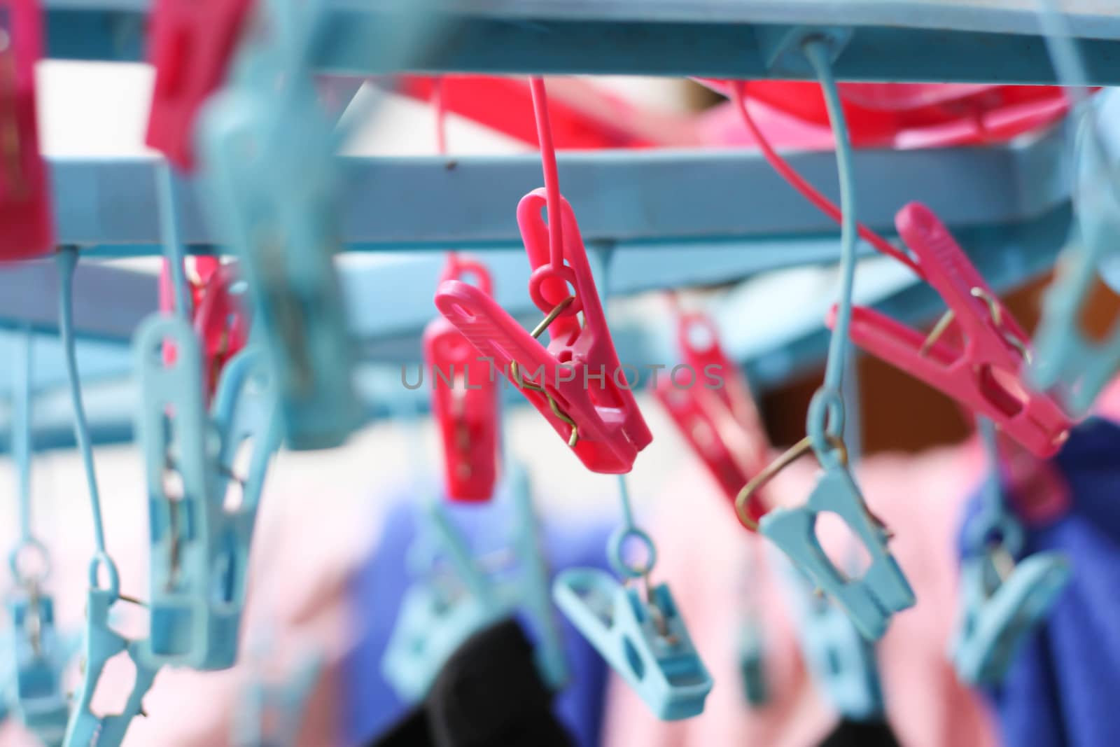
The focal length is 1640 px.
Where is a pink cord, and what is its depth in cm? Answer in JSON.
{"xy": [810, 188], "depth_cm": 35.3}
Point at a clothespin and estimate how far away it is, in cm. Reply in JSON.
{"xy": [570, 341], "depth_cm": 32.3}
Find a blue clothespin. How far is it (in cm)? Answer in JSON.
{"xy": [184, 500], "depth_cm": 31.4}
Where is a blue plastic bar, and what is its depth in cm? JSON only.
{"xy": [600, 196], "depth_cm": 38.6}
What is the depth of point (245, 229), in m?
0.248
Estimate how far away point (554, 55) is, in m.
0.316
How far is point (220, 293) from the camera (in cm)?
35.2
